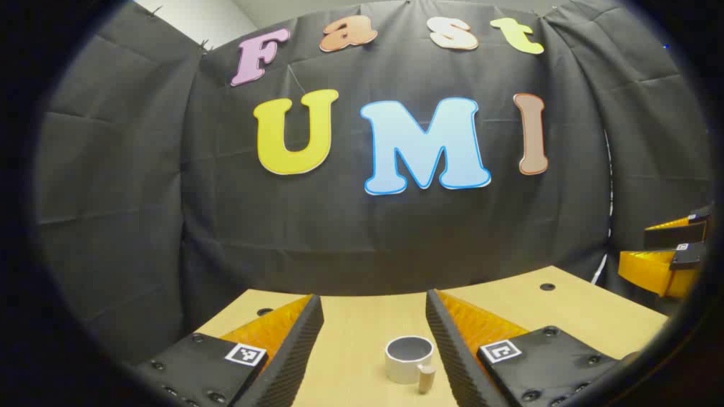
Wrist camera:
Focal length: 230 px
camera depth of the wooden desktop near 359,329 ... 0.44 m
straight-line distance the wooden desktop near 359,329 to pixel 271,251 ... 0.35 m
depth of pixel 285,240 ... 0.61 m
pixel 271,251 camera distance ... 0.62 m
